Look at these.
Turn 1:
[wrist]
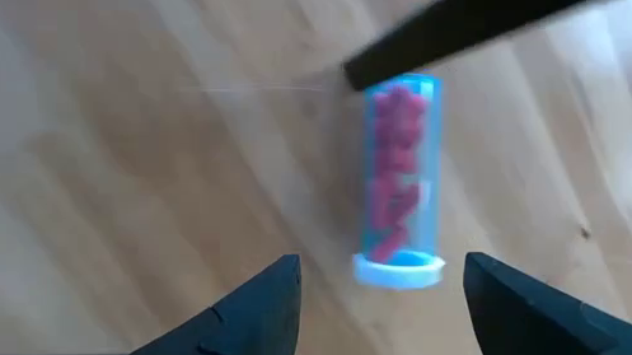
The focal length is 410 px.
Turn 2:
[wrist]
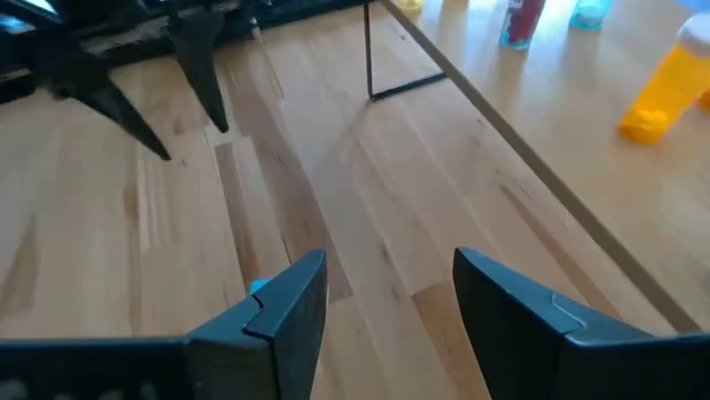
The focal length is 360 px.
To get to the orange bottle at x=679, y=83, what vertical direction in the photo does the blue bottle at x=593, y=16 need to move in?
down
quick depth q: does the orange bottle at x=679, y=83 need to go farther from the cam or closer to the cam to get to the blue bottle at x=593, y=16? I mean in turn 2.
farther
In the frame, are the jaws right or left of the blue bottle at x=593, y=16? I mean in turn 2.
left
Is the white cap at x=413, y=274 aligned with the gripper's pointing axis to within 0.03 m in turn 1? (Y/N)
Y
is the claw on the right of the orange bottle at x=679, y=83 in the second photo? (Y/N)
N
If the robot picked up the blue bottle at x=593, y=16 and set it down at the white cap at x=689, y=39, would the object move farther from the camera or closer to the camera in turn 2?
closer
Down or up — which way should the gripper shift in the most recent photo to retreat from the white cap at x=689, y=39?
down
